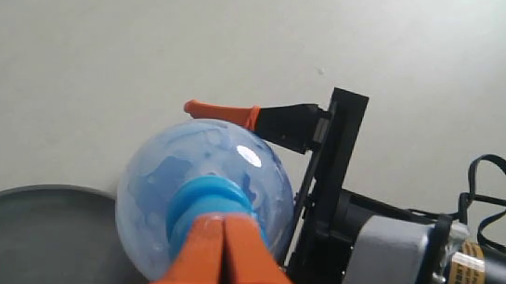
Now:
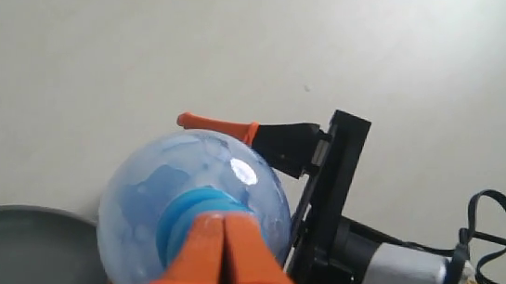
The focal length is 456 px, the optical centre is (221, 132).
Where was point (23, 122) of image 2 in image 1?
[52, 112]
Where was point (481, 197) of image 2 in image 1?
[480, 161]
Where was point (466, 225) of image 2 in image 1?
[467, 190]
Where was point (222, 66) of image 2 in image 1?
[227, 54]
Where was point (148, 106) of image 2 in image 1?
[161, 93]
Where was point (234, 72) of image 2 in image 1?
[239, 59]
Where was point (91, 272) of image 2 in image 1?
[119, 242]
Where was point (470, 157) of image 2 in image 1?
[468, 126]
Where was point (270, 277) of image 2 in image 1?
on the gripper
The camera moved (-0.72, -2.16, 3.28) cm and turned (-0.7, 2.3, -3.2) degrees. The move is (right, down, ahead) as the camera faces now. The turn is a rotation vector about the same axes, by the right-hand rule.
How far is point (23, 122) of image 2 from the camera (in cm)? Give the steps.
In image 1: (52, 112)
Lens distortion: small
Corrected for the turn = (52, 112) rotated by (0.7, -2.3, 3.2) degrees = (32, 96)
Shift in y = 96 - 122 = -26 px
Pixels from centre = 96 - 132 = -36 px
Depth = (focal length · move down - pixels from centre · move ahead) / shift = (456 · (-2.16) - (-36) · 3.28) / (-26) = (-984.96 - (-118.08)) / (-26) = -866.88 / (-26) = 33.3 cm
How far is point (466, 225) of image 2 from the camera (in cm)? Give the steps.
In image 1: (467, 190)
Lens distortion: small
Corrected for the turn = (467, 190) rotated by (0.7, -2.3, 3.2) degrees = (440, 196)
Shift in y = 196 - 225 = -29 px
Pixels from centre = 196 - 132 = 64 px
Depth = (focal length · move down - pixels from centre · move ahead) / shift = (456 · (-2.16) - 64 · 3.28) / (-29) = (-984.96 - 209.92) / (-29) = -1194.88 / (-29) = 41.2 cm
